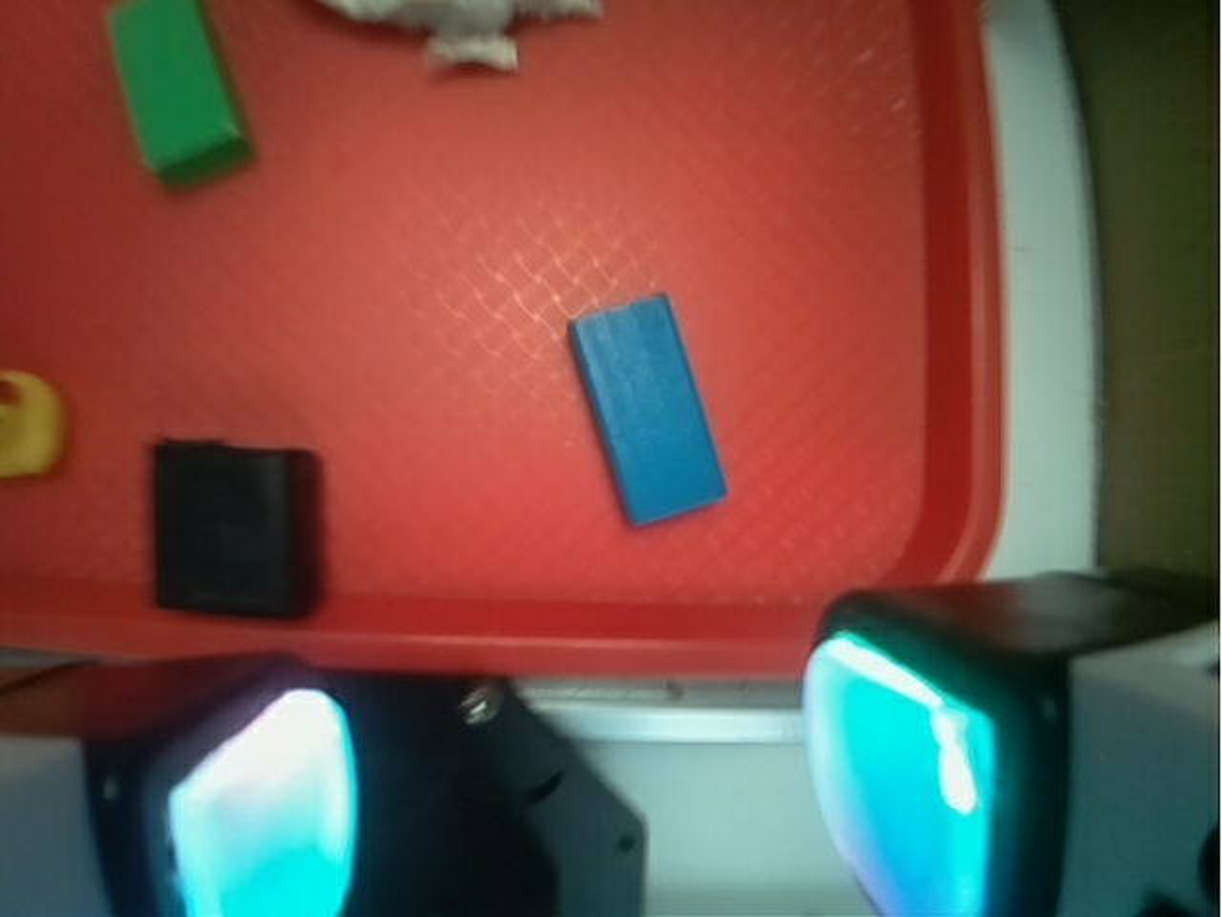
<question>Actual length of the blue block at 631,348, please. Give it in cm. Tell me briefly.</question>
<answer>The actual length of the blue block at 631,348 is close to 6.5 centimeters.</answer>
<question>Can you estimate how wide the blue block at 631,348 actually is (cm)? Tell me briefly.</question>
<answer>The blue block at 631,348 has a width of 3.1 centimeters.</answer>
<question>What distance separates the blue block at 631,348 from the camera (cm)? Tell me briefly.</question>
<answer>Measured from the camera, the blue block at 631,348 is 18.9 centimeters away.</answer>
<question>i need the depth for the green block at 184,113
Give it in cm. Tell me briefly.</question>
<answer>The green block at 184,113 lies at roughly 18.6 centimeters from the camera.</answer>
